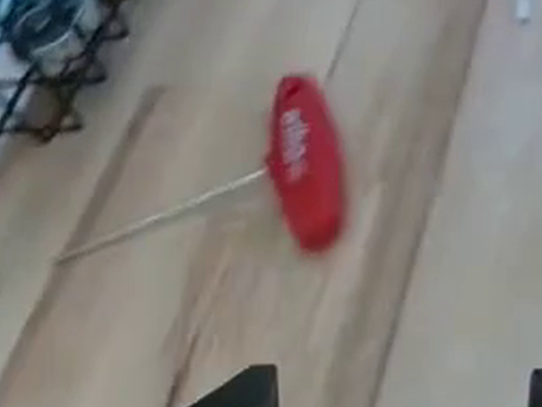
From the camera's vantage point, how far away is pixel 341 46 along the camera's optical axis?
0.29m

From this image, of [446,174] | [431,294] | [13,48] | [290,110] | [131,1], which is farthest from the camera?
[131,1]

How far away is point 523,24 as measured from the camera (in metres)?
0.25

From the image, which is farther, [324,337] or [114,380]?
[114,380]

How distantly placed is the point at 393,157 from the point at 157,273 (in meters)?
0.10

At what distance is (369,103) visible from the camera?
0.26 meters

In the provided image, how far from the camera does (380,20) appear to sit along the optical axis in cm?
28.8

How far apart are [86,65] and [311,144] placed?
0.467ft

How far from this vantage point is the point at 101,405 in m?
0.24

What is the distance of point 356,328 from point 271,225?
0.185 ft

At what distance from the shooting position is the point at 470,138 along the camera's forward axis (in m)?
0.23

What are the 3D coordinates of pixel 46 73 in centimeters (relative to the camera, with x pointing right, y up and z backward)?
(-10.0, 5.7, -33.1)

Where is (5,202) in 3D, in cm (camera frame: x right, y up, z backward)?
(-11.9, -0.1, -32.7)

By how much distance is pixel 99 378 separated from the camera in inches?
9.58

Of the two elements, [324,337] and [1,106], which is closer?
[324,337]

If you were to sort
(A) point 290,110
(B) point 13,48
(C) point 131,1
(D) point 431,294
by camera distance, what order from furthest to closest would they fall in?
(C) point 131,1, (B) point 13,48, (A) point 290,110, (D) point 431,294

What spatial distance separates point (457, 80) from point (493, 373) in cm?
11.4

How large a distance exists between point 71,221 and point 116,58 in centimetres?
9.6

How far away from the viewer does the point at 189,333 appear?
0.24m

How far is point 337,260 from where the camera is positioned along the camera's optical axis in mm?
228

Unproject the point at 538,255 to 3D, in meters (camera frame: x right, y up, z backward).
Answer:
(0.079, -0.015, -0.197)

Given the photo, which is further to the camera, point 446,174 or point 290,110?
point 290,110

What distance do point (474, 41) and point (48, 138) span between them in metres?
0.20
